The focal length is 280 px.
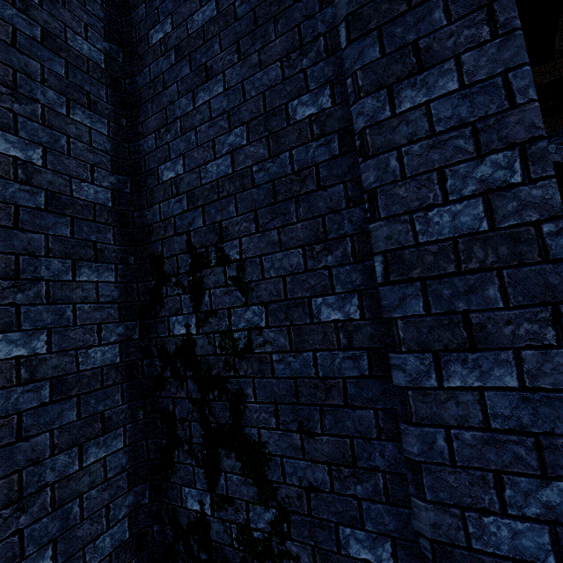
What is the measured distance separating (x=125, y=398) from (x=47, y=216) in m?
1.76

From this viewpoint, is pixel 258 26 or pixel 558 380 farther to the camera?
pixel 258 26

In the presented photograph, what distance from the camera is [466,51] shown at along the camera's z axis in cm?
143

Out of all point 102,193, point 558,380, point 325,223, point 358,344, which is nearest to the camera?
point 558,380

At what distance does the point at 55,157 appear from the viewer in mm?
2486

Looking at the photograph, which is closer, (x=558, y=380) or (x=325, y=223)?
(x=558, y=380)

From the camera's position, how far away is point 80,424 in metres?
2.34

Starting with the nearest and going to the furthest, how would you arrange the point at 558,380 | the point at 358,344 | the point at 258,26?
the point at 558,380, the point at 358,344, the point at 258,26

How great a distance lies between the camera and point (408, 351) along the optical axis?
1499mm

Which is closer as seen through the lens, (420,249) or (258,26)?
(420,249)

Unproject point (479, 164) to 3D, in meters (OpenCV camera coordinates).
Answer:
(0.98, -0.58, 1.39)

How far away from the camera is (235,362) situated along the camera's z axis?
2.37 m

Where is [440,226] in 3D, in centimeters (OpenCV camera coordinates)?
(82, -28, 145)

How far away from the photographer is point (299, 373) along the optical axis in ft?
6.88

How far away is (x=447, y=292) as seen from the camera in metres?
1.43

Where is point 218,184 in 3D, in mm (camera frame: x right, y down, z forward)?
(-566, -874, 2531)

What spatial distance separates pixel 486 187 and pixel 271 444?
86.0 inches

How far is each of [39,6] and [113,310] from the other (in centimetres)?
284

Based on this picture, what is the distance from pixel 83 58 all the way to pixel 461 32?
11.1ft

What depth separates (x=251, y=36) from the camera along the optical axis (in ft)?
7.97

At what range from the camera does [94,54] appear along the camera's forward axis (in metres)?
2.96

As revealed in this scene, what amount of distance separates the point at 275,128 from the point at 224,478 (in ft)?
9.62

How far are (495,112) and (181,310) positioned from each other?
2624mm
